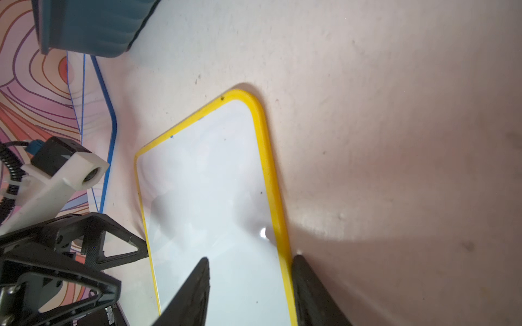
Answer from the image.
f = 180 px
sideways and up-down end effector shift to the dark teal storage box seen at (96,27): 5 inches to the left and 5 inches up
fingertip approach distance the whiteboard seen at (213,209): 2 inches
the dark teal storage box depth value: 6 inches
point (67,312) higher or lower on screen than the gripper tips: lower
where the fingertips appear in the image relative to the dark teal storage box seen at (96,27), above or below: below
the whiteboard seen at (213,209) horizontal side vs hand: left
